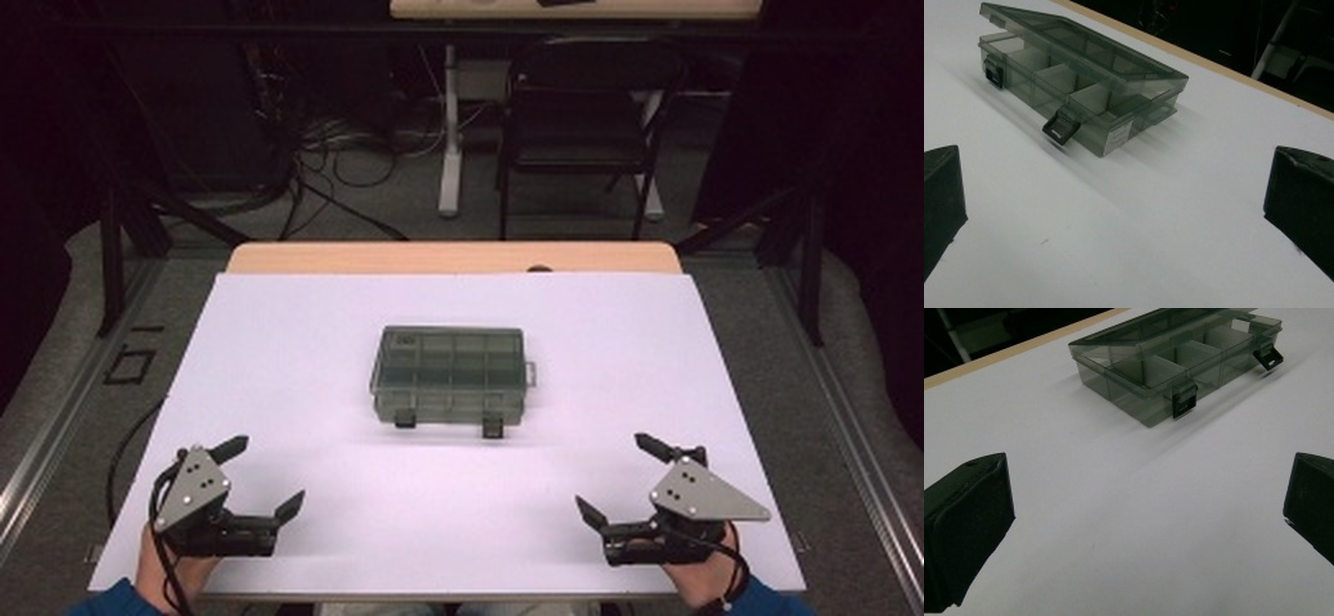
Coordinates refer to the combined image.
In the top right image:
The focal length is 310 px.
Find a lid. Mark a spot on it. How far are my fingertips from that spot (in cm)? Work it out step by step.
Where the fingertips would meet: at (1110, 160), depth ≈ 11.2 cm
Lid: at (1069, 33), depth ≈ 39.0 cm
Forward = object depth − fingertip depth = 39.0 − 11.2 = 27.8 cm
Right of the fingertips ≈ -2.8 cm
Down from the fingertips ≈ -13.9 cm
Straight-line distance = √(forward² + right² + down²) = √(27.8² + (-2.8)² + (-13.9)²) = 31.2 cm
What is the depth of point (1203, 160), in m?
0.30
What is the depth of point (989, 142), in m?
0.28
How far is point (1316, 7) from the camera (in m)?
1.31
